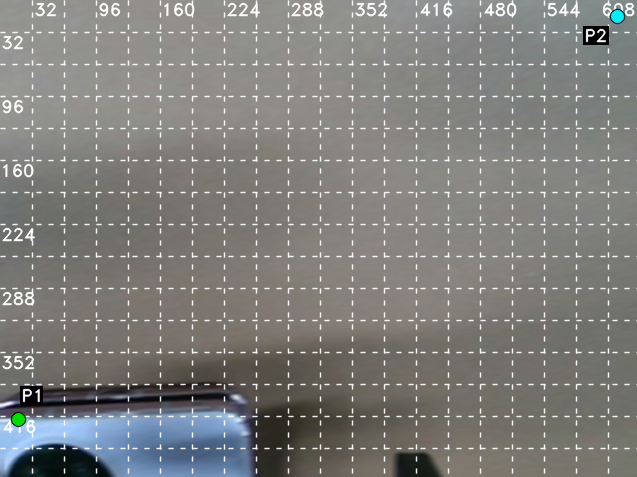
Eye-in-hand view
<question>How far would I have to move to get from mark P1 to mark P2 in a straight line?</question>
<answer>approximately 18.0 centimeters</answer>
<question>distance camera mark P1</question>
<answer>approximately 16.7 centimeters</answer>
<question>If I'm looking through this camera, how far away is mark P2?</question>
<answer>approximately 16.6 centimeters</answer>
